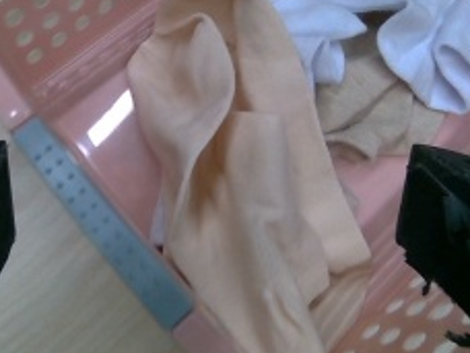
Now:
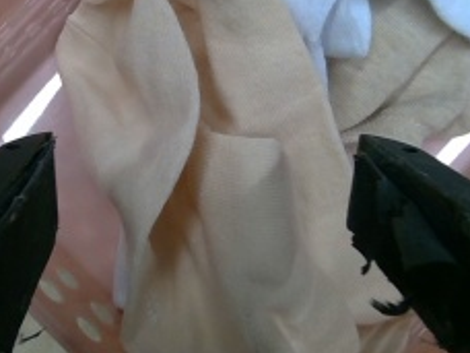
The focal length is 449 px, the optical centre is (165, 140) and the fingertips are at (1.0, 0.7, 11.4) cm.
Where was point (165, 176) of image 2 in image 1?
[209, 125]
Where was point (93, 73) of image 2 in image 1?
[154, 81]
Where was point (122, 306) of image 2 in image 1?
[160, 241]
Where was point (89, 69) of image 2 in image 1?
[151, 78]
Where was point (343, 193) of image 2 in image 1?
[323, 168]
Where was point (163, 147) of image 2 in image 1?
[209, 112]
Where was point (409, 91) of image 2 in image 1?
[370, 116]
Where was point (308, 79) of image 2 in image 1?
[302, 88]
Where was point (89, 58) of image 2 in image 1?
[152, 71]
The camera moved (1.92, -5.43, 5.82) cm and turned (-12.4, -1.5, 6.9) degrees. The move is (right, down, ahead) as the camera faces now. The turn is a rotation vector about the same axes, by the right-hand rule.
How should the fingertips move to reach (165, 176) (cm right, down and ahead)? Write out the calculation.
Same point in image 1: (209, 125)
Lens distortion: small
With the camera's turn undone = (209, 125) rotated by (12.4, 1.5, -6.9) degrees = (214, 19)
Shift in y = 19 - 176 = -157 px
Pixels from centre = 19 - 140 = -121 px
Depth = (focal length * move down - pixels from centre * move ahead) / shift = (449 * (-5.43) - (-121) * 5.82) / (-157) = (-2438.07 - (-704.22)) / (-157) = -1733.85 / (-157) = 11.0 cm
Right of the camera = (x - centre x) * depth / focal length = (165 - 165) * 11.0 / 449 = 0.0 cm
Down from the camera = (y - centre y) * depth / focal length = (176 - 140) * 11.0 / 449 = 0.9 cm
Offset = (right, down, depth) - fingertips = (0.0, 0.9, 11.0) - (1.0, 0.7, 11.4) = (-1.0, 0.2, -0.4) cm
Would the fingertips close on that exact spot? yes
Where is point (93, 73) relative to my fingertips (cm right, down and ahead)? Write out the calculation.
Same point in image 1: (154, 81)
Lens distortion: small
With the camera's turn undone = (154, 81) rotated by (12.4, 1.5, -6.9) degrees = (152, -21)
Shift in y = -21 - 73 = -94 px
Pixels from centre = -21 - 140 = -161 px
Depth = (focal length * move down - pixels from centre * move ahead) / shift = (449 * (-5.43) - (-161) * 5.82) / (-94) = (-2438.07 - (-937.02)) / (-94) = -1501.05 / (-94) = 16.0 cm
Right of the camera = (x - centre x) * depth / focal length = (93 - 165) * 16.0 / 449 = -2.6 cm
Down from the camera = (y - centre y) * depth / focal length = (73 - 140) * 16.0 / 449 = -2.4 cm
Offset = (right, down, depth) - fingertips = (-2.6, -2.4, 16.0) - (1.0, 0.7, 11.4) = (-3.6, -3.1, 4.6) cm
Would the fingertips close on that exact spot? no
